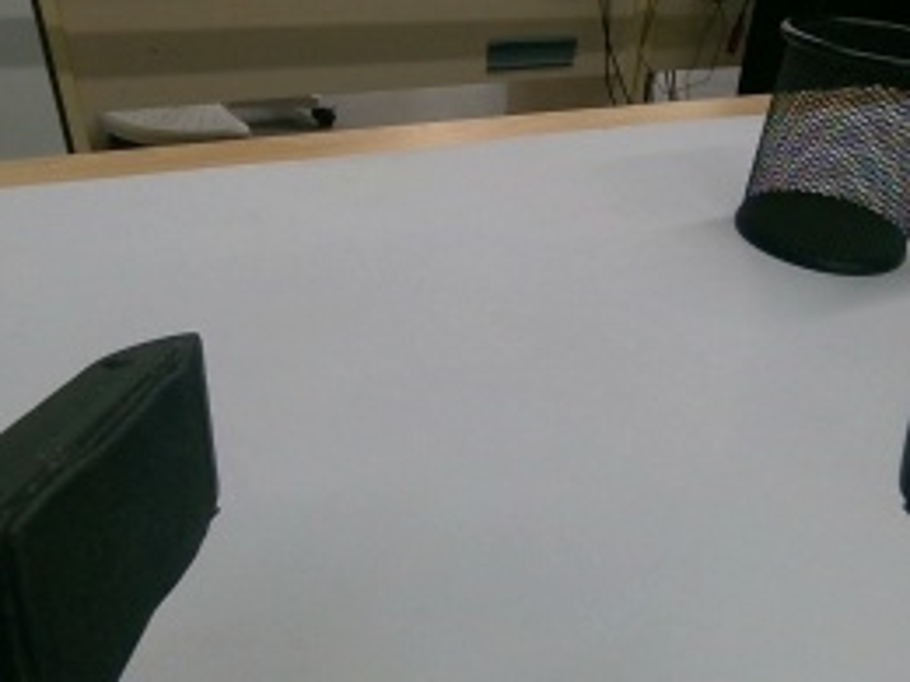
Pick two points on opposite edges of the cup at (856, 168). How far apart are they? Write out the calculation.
Real size: about 12.2 cm
Endpoints: (832, 270), (892, 25)
Apparent size = sqrt((892 - 832)^2 + (270 - 25)^2) = 252 px
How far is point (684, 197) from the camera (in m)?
0.416
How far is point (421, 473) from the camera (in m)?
0.228
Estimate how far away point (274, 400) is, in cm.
25.3
